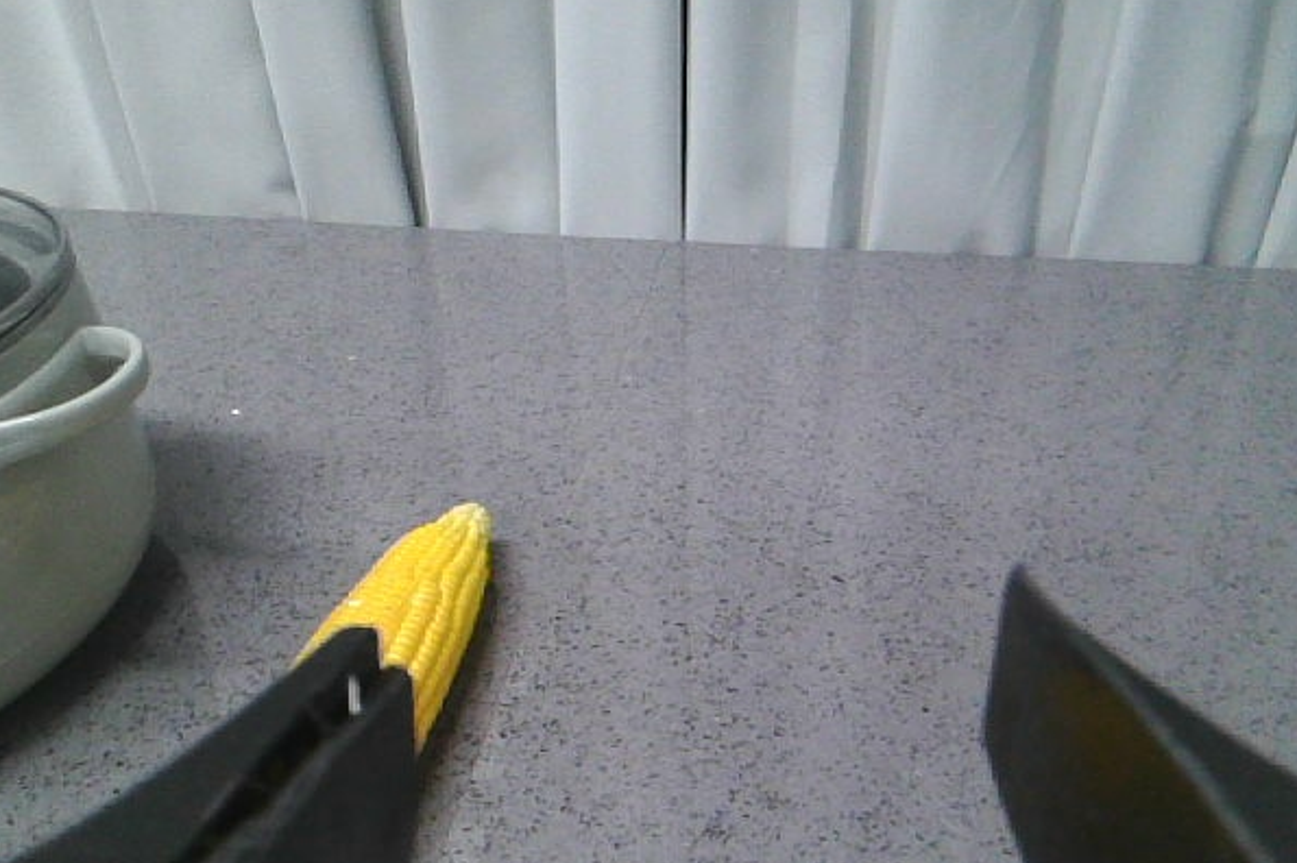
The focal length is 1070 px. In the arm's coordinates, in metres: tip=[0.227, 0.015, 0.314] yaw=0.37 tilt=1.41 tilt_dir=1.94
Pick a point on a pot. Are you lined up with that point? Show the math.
Pot: pixel (49, 515)
Where the gripper would land, going straight down: below the picture
Error right in the picture ≈ -0.218 m
Error up in the picture ≈ 0.212 m
Picture right, in the arm's axes = (cos(yaw), sin(yaw)) = (cos(0.37), sin(0.37)) = (0.932, 0.362)
Picture up, in the arm's axes = (-sin(yaw), cos(yaw)) = (-0.362, 0.932)
Move = error right × picture right + error up × picture up = -0.218 × (0.932, 0.362) + 0.212 × (-0.362, 0.932) = (-0.280, 0.119) m
New position = tip + move = (0.227, 0.015) + (-0.280, 0.119) = (-0.053, 0.134) m
Length of the move = √((-0.280)² + 0.119²) = 0.304 m
Lined up (within 0.02 m)? 0.304 ≥ 0.02, so no
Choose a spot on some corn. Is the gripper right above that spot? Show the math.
Corn: pixel (421, 606)
Where the gripper would land, going straight down: below the picture
Error right in the picture ≈ -0.098 m
Error up in the picture ≈ 0.206 m
Picture right, in the arm's axes = (cos(yaw), sin(yaw)) = (cos(0.37), sin(0.37)) = (0.932, 0.362)
Picture up, in the arm's axes = (-sin(yaw), cos(yaw)) = (-0.362, 0.932)
Move = error right × picture right + error up × picture up = -0.098 × (0.932, 0.362) + 0.206 × (-0.362, 0.932) = (-0.166, 0.157) m
New position = tip + move = (0.227, 0.015) + (-0.166, 0.157) = (0.061, 0.172) m
Length of the move = √((-0.166)² + 0.157²) = 0.228 m
Lined up (within 0.02 m)? 0.228 ≥ 0.02, so no
